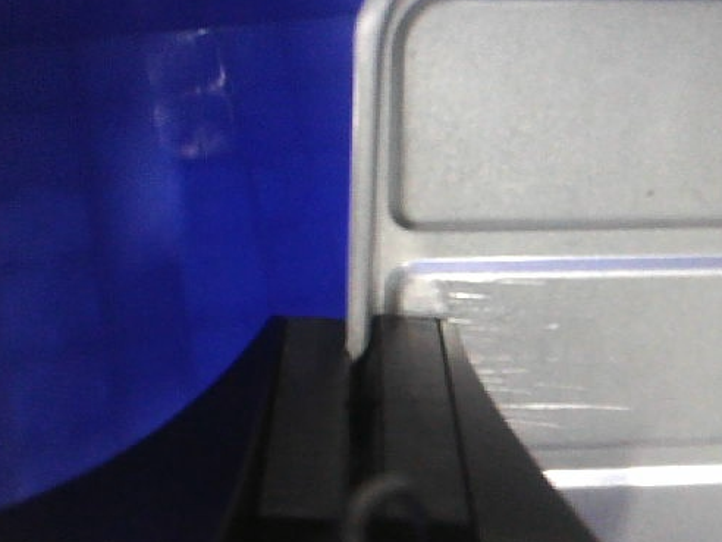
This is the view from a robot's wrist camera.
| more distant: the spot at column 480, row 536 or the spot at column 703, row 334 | The spot at column 703, row 334 |
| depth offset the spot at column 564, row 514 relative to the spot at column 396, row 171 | -5 cm |
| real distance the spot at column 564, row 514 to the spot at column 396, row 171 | 7 cm |
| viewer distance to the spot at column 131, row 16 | 29 cm |
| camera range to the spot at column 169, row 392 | 29 cm |
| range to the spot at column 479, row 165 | 13 cm |
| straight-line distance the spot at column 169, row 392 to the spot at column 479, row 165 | 20 cm |
